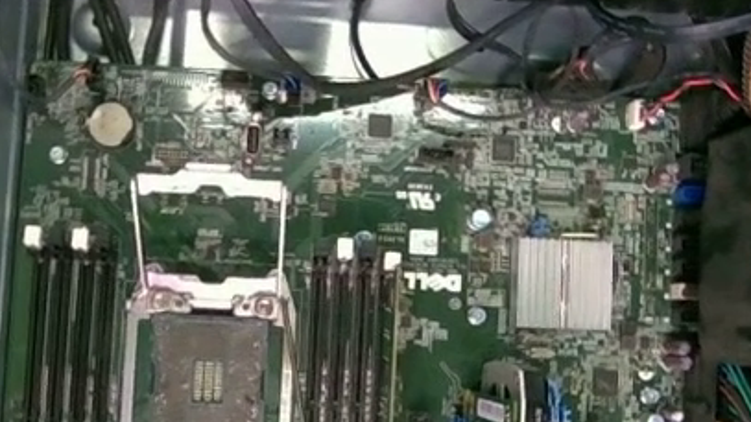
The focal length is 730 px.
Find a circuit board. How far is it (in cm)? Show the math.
Position in the image: (456, 292)
Opposite edges: (10, 360), (677, 399)
Size in pixels = √((677 − 10)² + (399 − 360)²) = 668 px
Actual size ≈ 30.5 cm
Depth = focal length × actual size / size in pixels = 730 × 30.5 / 668 = 33.3 cm
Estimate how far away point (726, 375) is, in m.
0.31
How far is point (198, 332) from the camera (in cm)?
32.8
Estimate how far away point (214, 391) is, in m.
0.33
